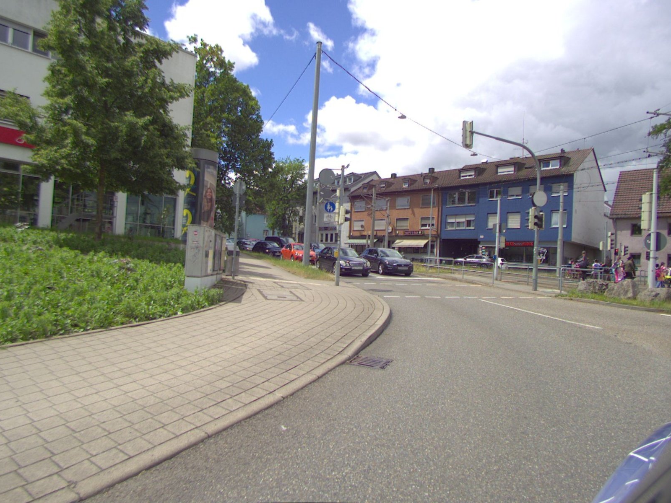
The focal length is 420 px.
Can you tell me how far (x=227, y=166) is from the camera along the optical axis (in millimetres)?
39321

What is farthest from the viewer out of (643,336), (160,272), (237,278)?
(237,278)

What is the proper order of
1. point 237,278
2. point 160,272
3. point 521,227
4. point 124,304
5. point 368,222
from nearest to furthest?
point 124,304 → point 160,272 → point 237,278 → point 521,227 → point 368,222

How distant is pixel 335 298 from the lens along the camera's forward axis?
34.2 feet

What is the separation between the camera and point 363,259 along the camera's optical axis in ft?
67.6

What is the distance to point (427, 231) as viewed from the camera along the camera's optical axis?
177 ft

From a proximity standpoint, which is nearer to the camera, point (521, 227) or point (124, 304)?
point (124, 304)

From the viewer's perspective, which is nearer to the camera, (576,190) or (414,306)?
(414,306)

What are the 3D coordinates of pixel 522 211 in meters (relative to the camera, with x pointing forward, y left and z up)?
(46.17, -20.00, 4.17)

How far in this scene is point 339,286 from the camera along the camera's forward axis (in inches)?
548

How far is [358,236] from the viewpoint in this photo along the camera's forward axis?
62079 millimetres

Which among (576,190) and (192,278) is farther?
(576,190)

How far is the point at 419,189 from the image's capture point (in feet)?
181

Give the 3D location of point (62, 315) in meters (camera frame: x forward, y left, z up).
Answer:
(6.02, 4.11, -0.94)

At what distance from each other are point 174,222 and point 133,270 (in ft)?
58.2

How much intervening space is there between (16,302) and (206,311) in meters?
2.89

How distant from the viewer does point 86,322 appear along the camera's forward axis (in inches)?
233

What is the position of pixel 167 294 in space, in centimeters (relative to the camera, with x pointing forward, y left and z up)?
(765, 317, -77)

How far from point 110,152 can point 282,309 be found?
31.7 ft

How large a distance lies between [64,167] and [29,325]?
381 inches

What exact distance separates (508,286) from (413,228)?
3820 cm

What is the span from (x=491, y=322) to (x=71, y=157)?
13.3 metres

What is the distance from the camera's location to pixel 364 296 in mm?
11320
